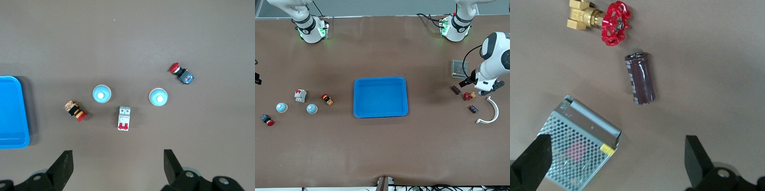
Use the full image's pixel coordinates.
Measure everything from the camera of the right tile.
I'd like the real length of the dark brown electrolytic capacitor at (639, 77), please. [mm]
Roughly 67 mm at its longest.

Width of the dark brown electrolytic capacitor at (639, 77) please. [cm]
About 2.7 cm, judging by the image.

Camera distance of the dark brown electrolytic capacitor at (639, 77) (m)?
Its depth is about 0.283 m.

